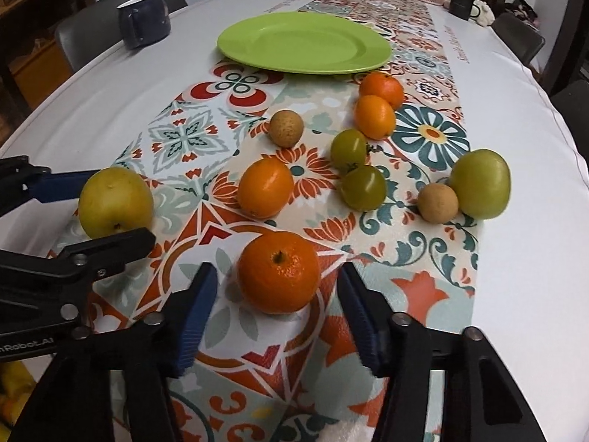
Q1. In a re-render with exponential distance fog, which would show stronger contrast, the big yellow-green fruit at (117, 202) or the dark blue mug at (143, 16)?
A: the dark blue mug
B: the big yellow-green fruit
A1. B: the big yellow-green fruit

Q2. Suppose a detector swapped the horizontal pixel positions of the big yellow-green fruit at (117, 202) and the mandarin at (278, 270), with x growing rightward. Would the x-value it gives the big yellow-green fruit at (117, 202) be too large or too small?
A: too large
B: too small
A2. A: too large

Q3. A bar sliding in from the left side of the image would reach which one last, the mandarin at (278, 270) or the big yellow-green fruit at (117, 202)?
A: the big yellow-green fruit
B: the mandarin
A3. B: the mandarin

Q4. If the mandarin at (278, 270) is ranked as more distant from the camera than the dark blue mug, is that ranking wrong or correct?
A: correct
B: wrong
A4. B: wrong

Q5. To get the dark blue mug centred in the shot as soon as possible, should the camera turn left or right?
A: left
B: right
A5. A: left

